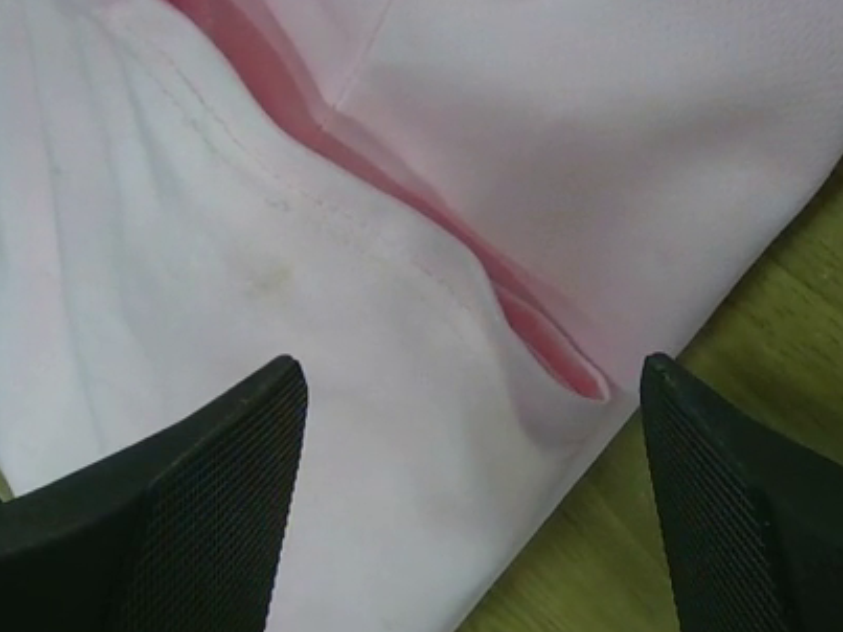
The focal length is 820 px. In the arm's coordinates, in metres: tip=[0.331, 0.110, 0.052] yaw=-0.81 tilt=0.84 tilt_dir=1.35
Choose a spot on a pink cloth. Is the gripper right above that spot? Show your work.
Pink cloth: pixel (423, 78)
Where the gripper would land: (554, 330)
Error right in the picture ≈ -0.028 m
Error up in the picture ≈ 0.053 m
Picture right, in the arm's axes = (cos(yaw), sin(yaw)) = (cos(-0.81), sin(-0.81)) = (0.689, -0.724)
Picture up, in the arm's axes = (-sin(yaw), cos(yaw)) = (0.724, 0.689)
Move = error right * picture right + error up * picture up = -0.028 * (0.689, -0.724) + 0.053 * (0.724, 0.689) = (0.019, 0.057) m
Goal = tip + move = (0.331, 0.110) + (0.019, 0.057) = (0.350, 0.167) m
Distance to move = sqrt(0.019^2 + 0.057^2) = 0.060 m
Lined up (within 0.02 m)? 0.060 >= 0.02, so no
